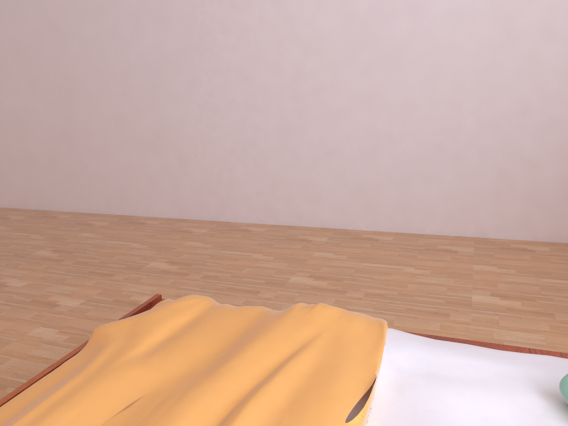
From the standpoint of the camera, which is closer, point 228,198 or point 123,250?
point 123,250

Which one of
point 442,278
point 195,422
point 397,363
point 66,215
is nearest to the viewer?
point 195,422

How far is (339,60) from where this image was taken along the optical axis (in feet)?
9.36

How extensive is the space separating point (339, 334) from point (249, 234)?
6.46 feet

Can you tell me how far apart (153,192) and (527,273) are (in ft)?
8.12

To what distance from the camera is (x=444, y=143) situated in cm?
276

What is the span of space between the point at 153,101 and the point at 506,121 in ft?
7.31

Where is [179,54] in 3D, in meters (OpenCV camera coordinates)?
(-0.68, -1.04, 3.21)

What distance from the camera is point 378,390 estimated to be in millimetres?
1001

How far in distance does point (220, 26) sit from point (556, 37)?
1876 millimetres

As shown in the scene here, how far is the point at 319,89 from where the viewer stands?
116 inches

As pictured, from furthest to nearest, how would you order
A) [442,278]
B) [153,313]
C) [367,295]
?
[442,278]
[367,295]
[153,313]

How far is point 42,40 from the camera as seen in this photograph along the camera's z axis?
3.58 metres

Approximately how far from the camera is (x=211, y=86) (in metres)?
3.19

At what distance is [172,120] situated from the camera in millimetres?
3358

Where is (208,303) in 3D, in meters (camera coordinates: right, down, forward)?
(-0.21, 0.25, 1.38)

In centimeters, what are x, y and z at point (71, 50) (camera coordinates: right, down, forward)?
(-152, -116, 351)

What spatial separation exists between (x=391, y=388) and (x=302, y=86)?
227 centimetres

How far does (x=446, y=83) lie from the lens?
8.78 feet

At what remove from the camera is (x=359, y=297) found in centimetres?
212

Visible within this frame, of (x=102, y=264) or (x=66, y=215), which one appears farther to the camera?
(x=66, y=215)

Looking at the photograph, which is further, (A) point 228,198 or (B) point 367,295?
(A) point 228,198

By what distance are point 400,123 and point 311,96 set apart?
1.82 feet
